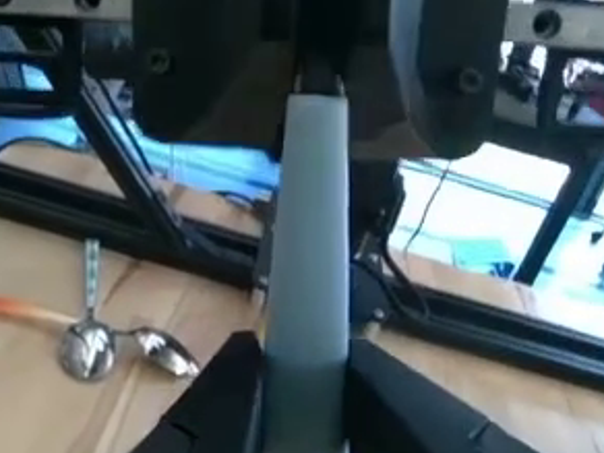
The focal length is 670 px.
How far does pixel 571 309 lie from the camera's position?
754 millimetres

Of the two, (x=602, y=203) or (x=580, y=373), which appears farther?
(x=602, y=203)

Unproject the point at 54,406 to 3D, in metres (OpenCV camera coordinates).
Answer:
(-0.160, 0.116, 0.418)

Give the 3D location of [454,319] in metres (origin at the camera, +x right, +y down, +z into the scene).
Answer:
(0.144, 0.090, 0.654)

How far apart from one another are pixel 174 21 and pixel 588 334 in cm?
66.7

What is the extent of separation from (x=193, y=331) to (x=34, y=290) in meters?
0.131

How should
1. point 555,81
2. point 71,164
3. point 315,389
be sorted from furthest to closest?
point 71,164
point 555,81
point 315,389

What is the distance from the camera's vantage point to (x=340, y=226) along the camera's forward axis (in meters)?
0.098

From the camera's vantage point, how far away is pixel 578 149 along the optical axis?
0.168 meters

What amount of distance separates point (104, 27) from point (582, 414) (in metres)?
0.568

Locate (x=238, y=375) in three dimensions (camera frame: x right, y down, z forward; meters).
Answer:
(-0.008, 0.019, 0.086)

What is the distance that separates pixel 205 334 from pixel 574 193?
7.720 ft

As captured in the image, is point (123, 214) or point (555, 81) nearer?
point (555, 81)

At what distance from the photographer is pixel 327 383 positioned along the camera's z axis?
0.097m

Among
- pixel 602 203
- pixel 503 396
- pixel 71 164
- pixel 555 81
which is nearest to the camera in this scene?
pixel 555 81

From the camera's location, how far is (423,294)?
0.662m

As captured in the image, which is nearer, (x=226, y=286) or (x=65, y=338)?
(x=65, y=338)

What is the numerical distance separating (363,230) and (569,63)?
1.429ft

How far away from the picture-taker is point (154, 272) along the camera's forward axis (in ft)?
1.950

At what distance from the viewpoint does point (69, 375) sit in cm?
44.6

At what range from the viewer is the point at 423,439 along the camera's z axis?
0.071 metres

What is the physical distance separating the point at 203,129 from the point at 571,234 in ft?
12.113

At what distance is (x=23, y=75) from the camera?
0.550ft
